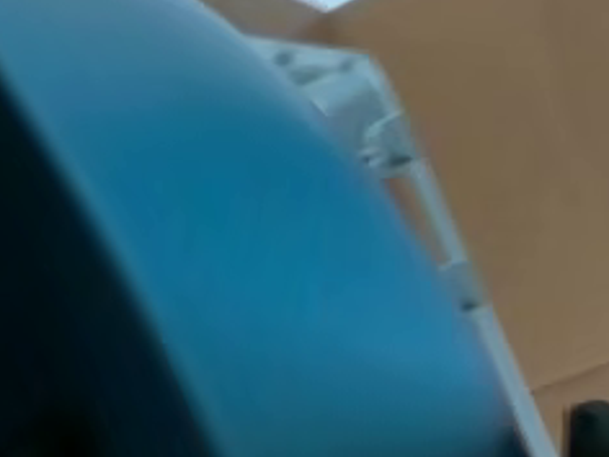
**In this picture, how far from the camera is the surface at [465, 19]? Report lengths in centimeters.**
76.2 cm, roughly.

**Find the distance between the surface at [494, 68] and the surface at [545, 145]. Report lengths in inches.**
Estimated: 3.3 in.

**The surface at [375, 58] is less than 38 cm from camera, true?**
No

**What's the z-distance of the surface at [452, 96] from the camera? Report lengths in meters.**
About 0.773 m.

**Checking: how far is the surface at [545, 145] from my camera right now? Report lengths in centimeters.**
The depth is 74.5 cm.

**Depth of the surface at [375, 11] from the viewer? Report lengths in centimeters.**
79.5 cm, roughly.

